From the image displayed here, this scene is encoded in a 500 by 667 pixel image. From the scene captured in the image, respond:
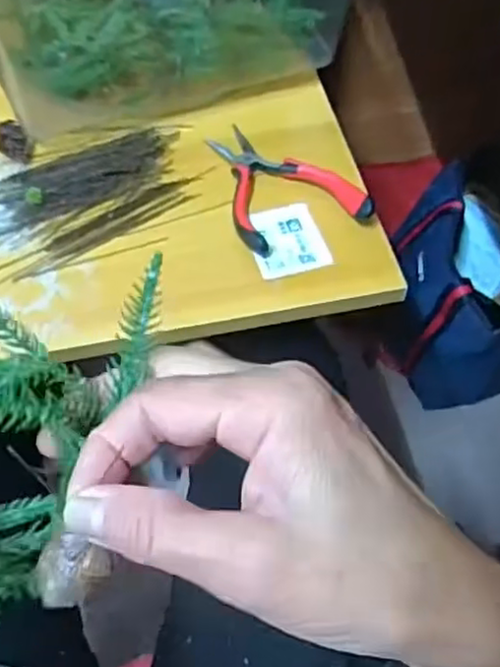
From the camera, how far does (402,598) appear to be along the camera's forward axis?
0.18m

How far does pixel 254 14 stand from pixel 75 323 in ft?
1.01

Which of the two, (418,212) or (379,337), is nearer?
(418,212)

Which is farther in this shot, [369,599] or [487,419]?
[487,419]

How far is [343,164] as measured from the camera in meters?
0.53

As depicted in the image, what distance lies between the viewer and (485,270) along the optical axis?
3.145 ft

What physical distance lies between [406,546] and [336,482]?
0.03 metres

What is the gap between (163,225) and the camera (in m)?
0.50

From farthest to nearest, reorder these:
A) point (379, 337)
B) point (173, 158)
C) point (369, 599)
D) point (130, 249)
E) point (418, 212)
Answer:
1. point (379, 337)
2. point (418, 212)
3. point (173, 158)
4. point (130, 249)
5. point (369, 599)

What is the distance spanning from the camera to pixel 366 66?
3.639 ft

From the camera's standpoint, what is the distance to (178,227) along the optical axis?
1.627ft

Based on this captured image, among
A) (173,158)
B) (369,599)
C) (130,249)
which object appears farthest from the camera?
(173,158)

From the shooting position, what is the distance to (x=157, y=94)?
0.57 meters

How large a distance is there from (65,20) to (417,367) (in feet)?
1.97

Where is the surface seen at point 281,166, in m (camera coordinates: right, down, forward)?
(0.023, -0.122, 0.519)

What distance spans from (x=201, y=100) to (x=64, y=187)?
5.61 inches

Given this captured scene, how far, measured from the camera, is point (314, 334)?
1.754 feet

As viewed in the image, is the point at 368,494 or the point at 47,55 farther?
the point at 47,55

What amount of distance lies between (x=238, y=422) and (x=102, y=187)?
14.37 inches

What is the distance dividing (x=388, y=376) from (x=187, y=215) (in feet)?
1.97

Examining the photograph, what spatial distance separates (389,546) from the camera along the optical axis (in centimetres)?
17.9

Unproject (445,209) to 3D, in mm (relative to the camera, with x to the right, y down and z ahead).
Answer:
(241, -153, 877)

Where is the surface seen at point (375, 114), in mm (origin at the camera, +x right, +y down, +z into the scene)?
(203, -354, 1159)
